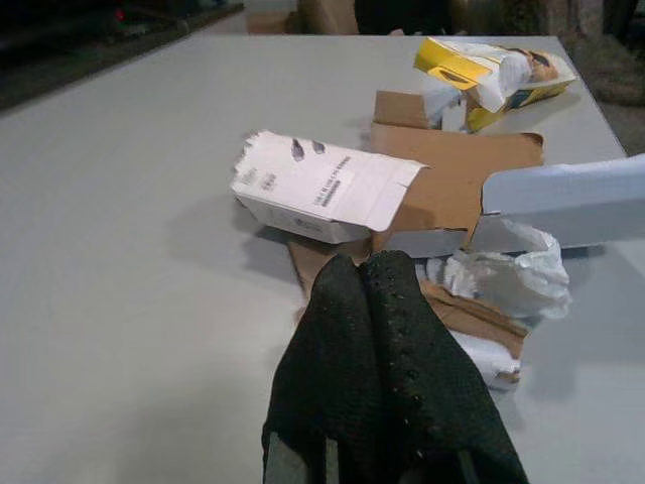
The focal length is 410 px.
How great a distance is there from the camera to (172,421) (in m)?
0.18

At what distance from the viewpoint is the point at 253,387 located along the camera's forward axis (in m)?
0.19

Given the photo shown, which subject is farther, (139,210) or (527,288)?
(139,210)

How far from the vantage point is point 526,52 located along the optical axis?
0.40 m

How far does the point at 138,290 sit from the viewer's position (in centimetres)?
24.4

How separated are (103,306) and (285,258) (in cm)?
10.9

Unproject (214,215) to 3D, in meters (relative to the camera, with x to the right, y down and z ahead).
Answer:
(-0.082, -0.018, 0.301)

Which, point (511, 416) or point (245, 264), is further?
point (245, 264)

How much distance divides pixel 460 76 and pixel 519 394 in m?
0.28

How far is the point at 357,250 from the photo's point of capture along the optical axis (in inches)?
10.02

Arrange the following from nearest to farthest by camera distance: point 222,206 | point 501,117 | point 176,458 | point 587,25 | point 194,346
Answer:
point 176,458, point 194,346, point 222,206, point 501,117, point 587,25

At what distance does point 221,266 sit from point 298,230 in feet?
0.18

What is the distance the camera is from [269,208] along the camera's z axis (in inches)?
9.64

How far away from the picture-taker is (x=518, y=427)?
168 millimetres

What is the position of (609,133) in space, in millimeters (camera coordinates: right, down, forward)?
(258, -97, 374)

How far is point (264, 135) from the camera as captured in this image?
28.4 cm

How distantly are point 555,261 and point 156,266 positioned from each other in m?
0.22

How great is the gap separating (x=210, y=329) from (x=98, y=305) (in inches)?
2.89

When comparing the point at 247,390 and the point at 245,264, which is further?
the point at 245,264

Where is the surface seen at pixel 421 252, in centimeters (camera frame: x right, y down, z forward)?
(5.4, 0.7, 23.2)

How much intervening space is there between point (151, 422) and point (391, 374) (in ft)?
0.52

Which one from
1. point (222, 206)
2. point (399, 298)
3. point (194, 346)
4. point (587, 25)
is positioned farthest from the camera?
point (587, 25)

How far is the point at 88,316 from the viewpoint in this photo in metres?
0.23
